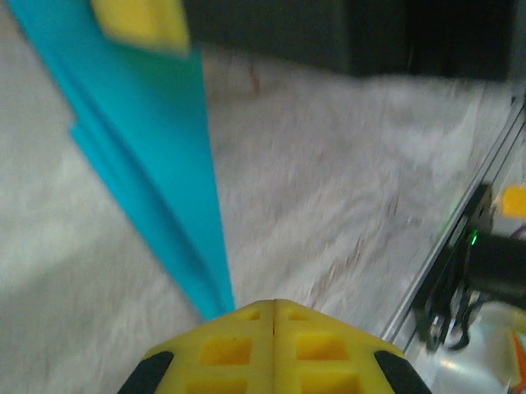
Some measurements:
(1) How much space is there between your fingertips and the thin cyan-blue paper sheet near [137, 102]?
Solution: about 75 mm
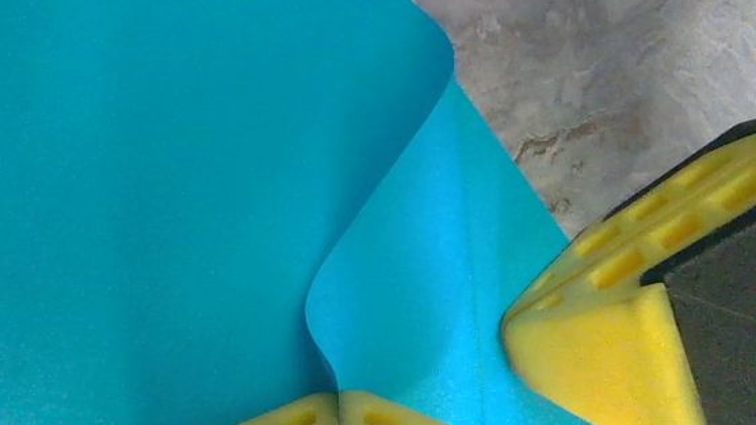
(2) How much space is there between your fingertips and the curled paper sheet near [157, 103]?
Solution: about 61 mm
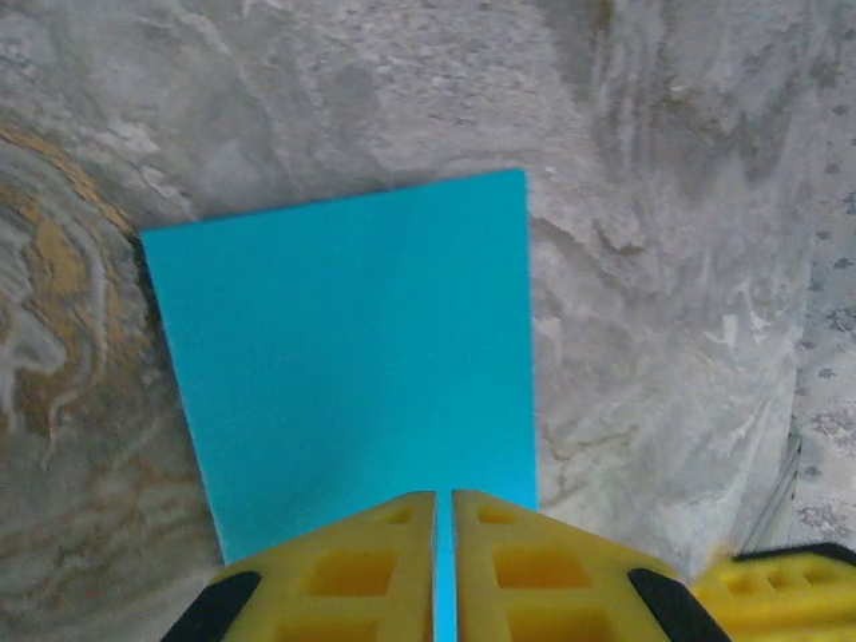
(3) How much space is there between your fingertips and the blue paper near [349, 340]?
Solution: about 38 mm
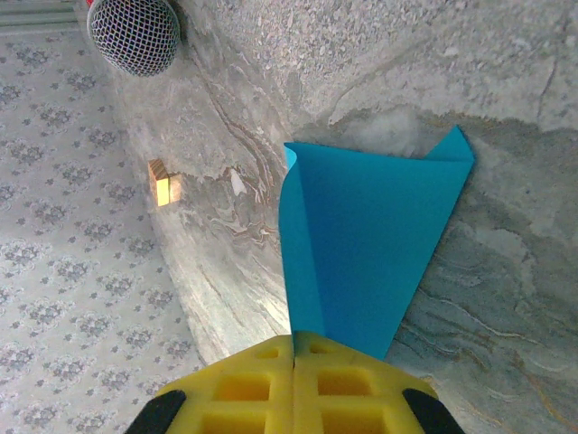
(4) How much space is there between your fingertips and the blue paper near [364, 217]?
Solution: about 45 mm
